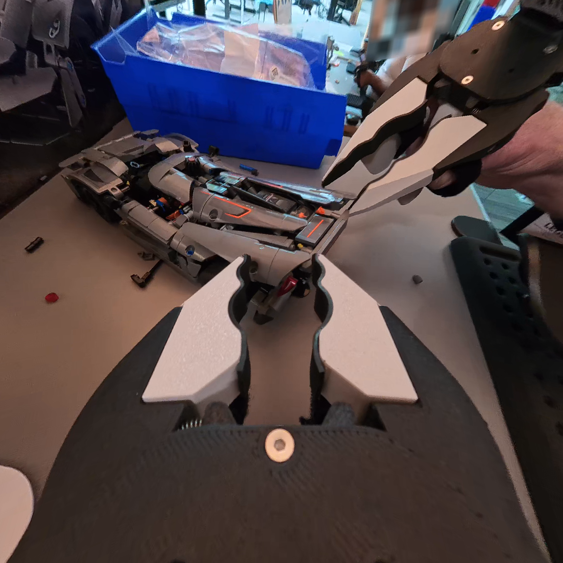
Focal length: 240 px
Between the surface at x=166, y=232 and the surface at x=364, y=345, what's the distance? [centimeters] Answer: That's roughly 18.4 cm.
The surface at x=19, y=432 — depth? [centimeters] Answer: Looks like 15.2 cm.
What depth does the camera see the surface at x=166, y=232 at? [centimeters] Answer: It's roughly 19.8 cm from the lens.
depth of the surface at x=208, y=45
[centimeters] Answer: 26.4 cm or so.
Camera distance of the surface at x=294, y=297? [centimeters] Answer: 23.9 cm from the camera.
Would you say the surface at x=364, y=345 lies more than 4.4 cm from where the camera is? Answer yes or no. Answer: yes
